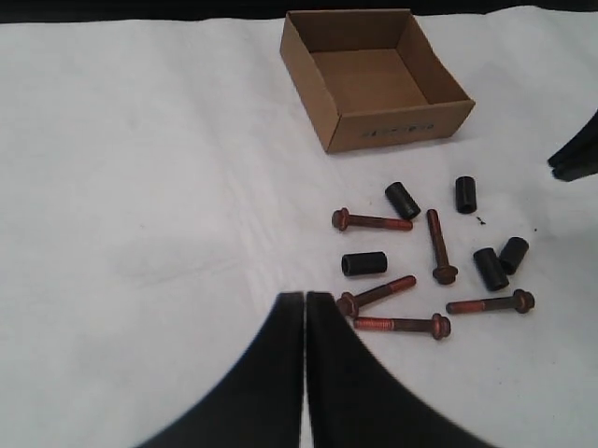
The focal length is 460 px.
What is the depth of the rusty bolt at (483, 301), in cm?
37.9
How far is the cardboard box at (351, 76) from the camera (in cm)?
49.1
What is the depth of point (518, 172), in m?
0.49
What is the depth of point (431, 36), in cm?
59.1
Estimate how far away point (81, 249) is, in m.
0.36
